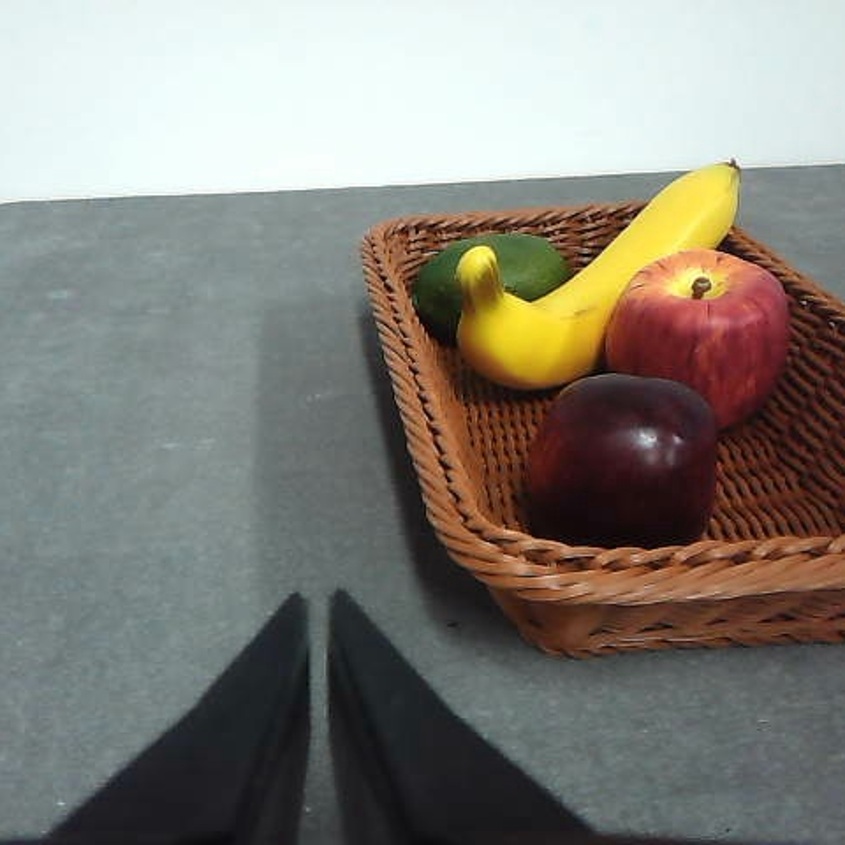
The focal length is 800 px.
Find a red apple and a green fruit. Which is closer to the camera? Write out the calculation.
Red apple: pixel (699, 330), depth ≈ 30.9 cm
Green fruit: pixel (532, 264), depth ≈ 40.0 cm
Comparison: 30.9 < 40.0
Closer to the camera: red apple
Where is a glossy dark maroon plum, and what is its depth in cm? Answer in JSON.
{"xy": [622, 456], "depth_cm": 25.5}
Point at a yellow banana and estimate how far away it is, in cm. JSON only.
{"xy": [590, 291], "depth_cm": 37.0}
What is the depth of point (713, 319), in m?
0.309
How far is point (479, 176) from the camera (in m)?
0.709
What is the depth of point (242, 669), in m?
0.096
